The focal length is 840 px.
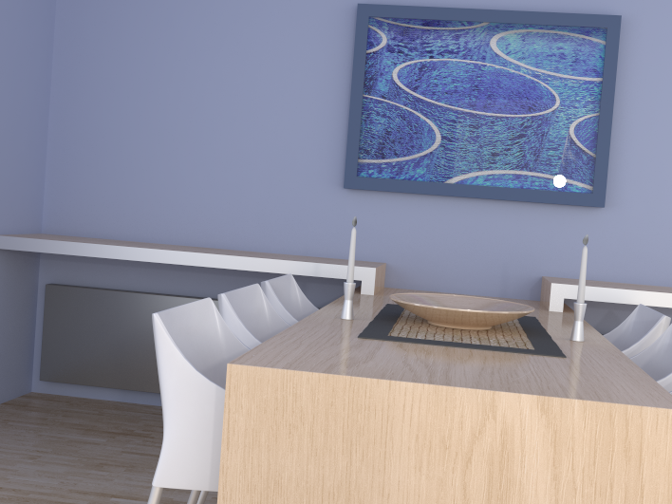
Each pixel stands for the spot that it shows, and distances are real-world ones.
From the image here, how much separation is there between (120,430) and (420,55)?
89.0 inches

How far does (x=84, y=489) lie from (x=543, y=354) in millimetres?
1767

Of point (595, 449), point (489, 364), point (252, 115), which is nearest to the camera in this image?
point (595, 449)

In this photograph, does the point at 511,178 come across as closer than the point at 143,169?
Yes

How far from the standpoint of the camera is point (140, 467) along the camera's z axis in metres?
3.39

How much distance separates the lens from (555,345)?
101 inches

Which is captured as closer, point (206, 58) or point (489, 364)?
point (489, 364)

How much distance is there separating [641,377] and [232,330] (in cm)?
123

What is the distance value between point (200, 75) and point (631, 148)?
216 cm

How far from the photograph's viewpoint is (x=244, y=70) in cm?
427

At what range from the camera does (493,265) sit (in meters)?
4.10

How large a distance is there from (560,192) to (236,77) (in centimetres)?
171

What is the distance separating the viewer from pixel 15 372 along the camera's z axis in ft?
14.2

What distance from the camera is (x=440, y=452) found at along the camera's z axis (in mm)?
1832

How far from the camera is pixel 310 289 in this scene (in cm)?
425

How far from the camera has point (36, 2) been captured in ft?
13.8

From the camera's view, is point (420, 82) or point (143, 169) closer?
point (420, 82)

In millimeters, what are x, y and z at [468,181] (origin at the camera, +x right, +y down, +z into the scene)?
(639, -339, 4038)

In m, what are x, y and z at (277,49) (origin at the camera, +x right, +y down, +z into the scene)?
(-0.29, -1.02, 4.23)

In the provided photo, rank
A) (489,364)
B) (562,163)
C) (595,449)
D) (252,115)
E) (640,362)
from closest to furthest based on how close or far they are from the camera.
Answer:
(595,449)
(489,364)
(640,362)
(562,163)
(252,115)

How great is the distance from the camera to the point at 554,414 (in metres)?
1.79

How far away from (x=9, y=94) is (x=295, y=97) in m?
1.37

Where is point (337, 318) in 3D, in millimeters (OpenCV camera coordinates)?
(5, 224, 2837)
